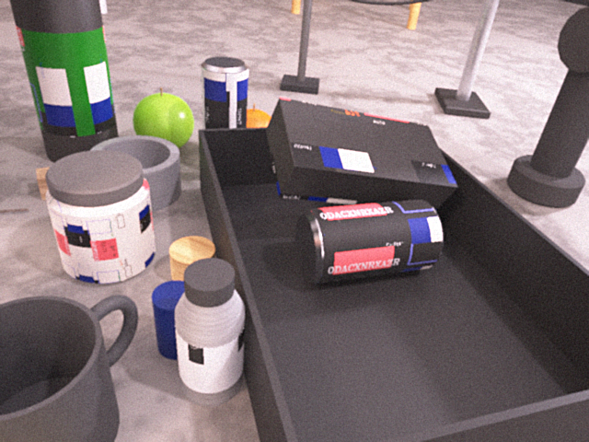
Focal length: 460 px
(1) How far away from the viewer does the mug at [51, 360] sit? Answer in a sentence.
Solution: The camera is separated from the mug at [51, 360] by 30.3 cm.
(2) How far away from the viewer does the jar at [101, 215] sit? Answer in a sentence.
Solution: The camera is separated from the jar at [101, 215] by 35.4 cm.
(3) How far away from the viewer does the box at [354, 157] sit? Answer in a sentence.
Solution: The camera is separated from the box at [354, 157] by 41.3 cm.
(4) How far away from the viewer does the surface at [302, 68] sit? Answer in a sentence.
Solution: The camera is separated from the surface at [302, 68] by 85.3 cm.
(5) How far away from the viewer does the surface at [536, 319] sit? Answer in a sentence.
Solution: The camera is separated from the surface at [536, 319] by 39.7 cm.
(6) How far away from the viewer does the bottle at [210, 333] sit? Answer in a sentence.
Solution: The camera is separated from the bottle at [210, 333] by 27.1 cm.
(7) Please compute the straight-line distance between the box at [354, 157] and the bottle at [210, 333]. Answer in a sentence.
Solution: A straight line from the box at [354, 157] to the bottle at [210, 333] would be 21.6 cm long.
